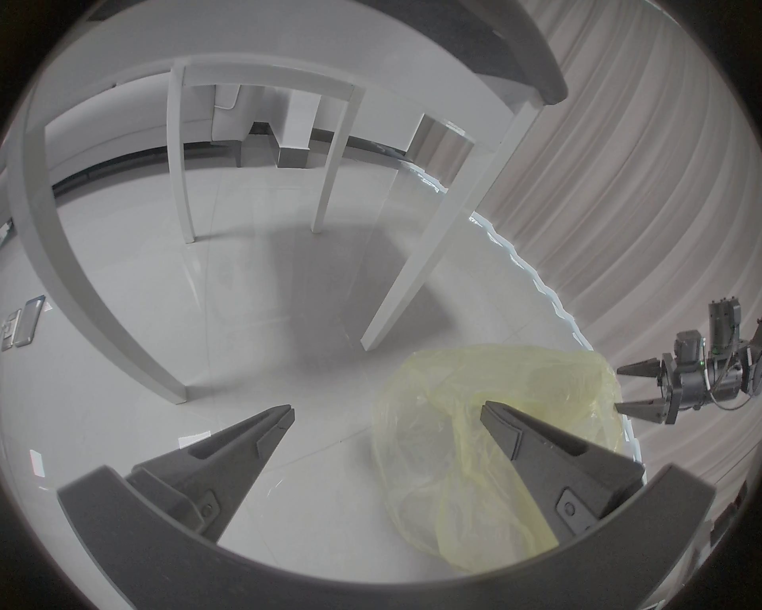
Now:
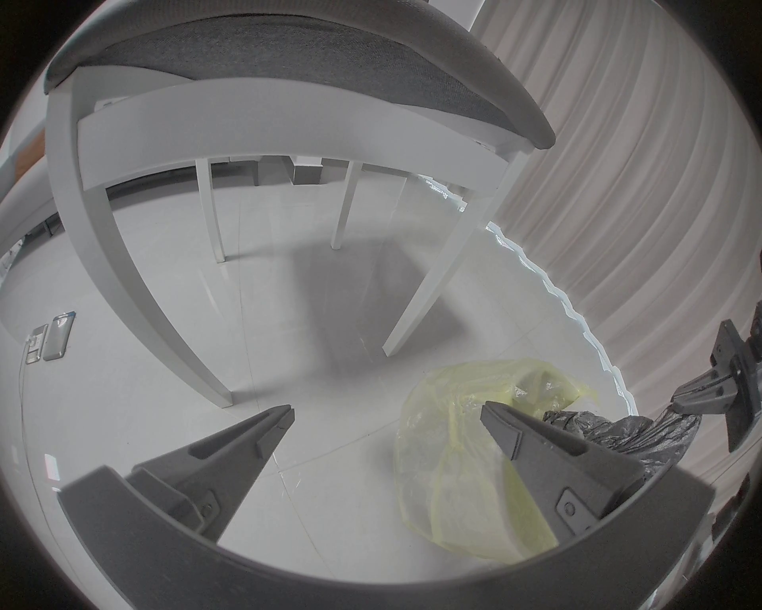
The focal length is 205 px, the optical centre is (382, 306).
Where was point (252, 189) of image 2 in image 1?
[233, 170]
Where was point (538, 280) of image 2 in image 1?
[529, 278]
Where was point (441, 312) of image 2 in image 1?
[428, 305]
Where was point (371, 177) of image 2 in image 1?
[360, 165]
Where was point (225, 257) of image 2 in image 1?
[195, 238]
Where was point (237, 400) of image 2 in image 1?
[191, 396]
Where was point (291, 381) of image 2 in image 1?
[255, 375]
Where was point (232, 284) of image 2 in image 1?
[200, 266]
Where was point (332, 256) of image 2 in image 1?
[312, 240]
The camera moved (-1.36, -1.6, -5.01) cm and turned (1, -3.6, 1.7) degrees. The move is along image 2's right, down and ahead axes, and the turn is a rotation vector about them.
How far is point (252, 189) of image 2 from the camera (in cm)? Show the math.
Match in image 1: (233, 170)
Lens distortion: too large to triangulate
Depth by eye ≈ 72.0 cm
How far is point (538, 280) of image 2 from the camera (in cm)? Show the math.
Match in image 1: (529, 278)
Lens distortion: too large to triangulate
Depth by eye ≈ 105.5 cm
